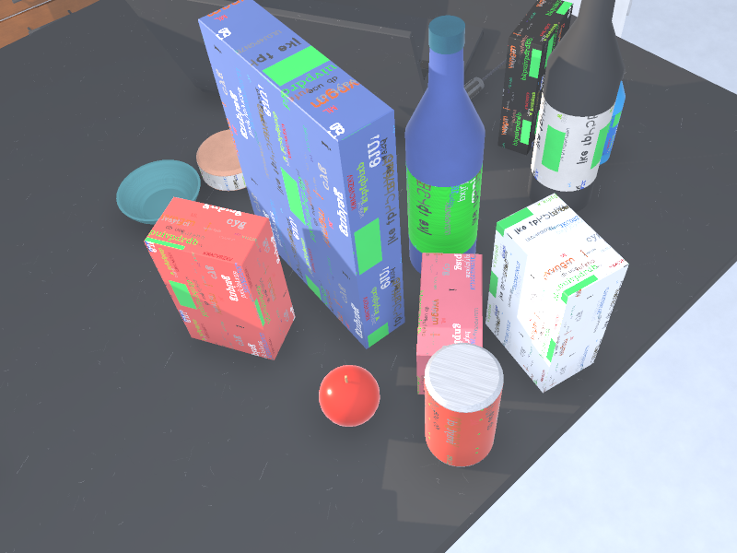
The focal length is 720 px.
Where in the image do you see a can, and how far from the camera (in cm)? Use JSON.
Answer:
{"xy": [462, 403], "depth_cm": 58.4}

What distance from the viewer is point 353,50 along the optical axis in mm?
793

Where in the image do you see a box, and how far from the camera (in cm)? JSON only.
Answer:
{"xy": [552, 290], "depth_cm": 60.5}

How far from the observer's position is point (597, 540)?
4.641 ft

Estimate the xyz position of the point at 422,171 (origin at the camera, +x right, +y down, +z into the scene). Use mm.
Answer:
(51, -100, 685)

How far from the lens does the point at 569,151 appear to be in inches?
30.56

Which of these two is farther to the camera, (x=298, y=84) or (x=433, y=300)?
(x=433, y=300)

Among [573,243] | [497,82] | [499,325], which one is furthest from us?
[497,82]

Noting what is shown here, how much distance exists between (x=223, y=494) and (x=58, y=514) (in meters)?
0.156

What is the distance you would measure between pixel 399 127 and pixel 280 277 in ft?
1.065

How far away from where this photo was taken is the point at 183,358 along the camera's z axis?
2.531 ft

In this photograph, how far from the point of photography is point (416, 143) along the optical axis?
0.668 metres

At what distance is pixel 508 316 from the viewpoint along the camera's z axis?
0.710 m

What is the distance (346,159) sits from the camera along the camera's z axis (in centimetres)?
54.7

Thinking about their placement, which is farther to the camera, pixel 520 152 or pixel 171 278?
pixel 520 152

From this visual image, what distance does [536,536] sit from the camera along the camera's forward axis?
142.7cm

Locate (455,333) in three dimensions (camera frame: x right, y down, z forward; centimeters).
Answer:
(8.2, 5.3, 67.5)

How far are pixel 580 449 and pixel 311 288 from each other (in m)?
0.952

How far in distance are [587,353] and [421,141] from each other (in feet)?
0.861

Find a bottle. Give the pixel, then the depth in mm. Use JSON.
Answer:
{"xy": [444, 153], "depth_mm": 659}
